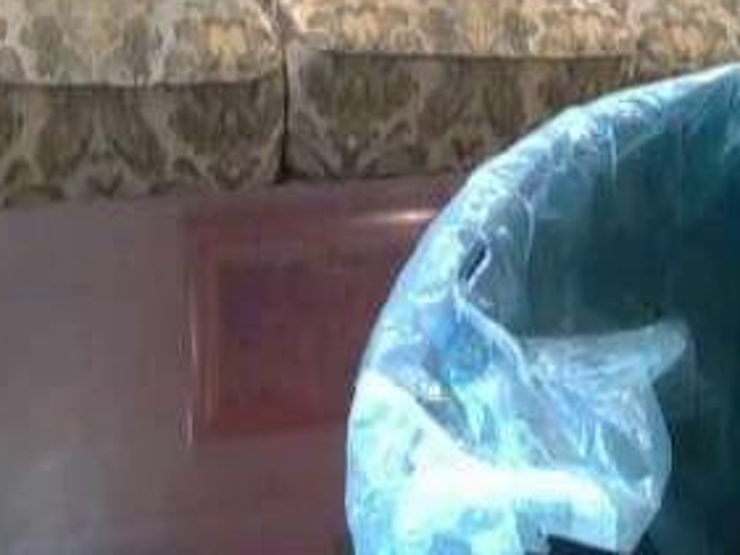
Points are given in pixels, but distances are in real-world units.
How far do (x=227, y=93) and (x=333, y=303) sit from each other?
1.675ft

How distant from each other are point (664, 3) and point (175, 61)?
802 mm

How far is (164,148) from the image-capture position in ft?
3.891

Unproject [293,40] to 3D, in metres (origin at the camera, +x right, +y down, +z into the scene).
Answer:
(-0.109, -0.254, 1.214)

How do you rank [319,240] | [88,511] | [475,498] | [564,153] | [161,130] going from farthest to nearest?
[161,130], [319,240], [88,511], [564,153], [475,498]

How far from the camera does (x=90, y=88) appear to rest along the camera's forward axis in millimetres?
1130

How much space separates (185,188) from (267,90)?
0.154 meters

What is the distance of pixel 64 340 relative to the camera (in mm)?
689

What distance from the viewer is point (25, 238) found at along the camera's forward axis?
0.772 meters

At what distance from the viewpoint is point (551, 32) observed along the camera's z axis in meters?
1.299

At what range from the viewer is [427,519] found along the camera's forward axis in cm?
18.7

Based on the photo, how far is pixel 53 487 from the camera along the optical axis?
591mm

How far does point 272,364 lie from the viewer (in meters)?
0.694

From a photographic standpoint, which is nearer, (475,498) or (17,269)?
(475,498)

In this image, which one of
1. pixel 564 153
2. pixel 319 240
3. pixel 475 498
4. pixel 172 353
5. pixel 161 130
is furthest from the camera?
pixel 161 130

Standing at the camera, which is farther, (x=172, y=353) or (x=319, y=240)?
(x=319, y=240)

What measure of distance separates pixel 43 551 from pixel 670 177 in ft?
1.462

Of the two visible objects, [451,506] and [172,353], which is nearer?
[451,506]

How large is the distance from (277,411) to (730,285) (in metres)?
0.420

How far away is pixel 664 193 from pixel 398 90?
98.3cm

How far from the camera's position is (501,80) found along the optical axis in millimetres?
1276

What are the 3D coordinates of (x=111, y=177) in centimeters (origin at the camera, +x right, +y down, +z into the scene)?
(-35.9, -10.5, 118.2)

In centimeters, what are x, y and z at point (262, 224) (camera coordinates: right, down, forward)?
(-10.4, -3.9, 82.3)
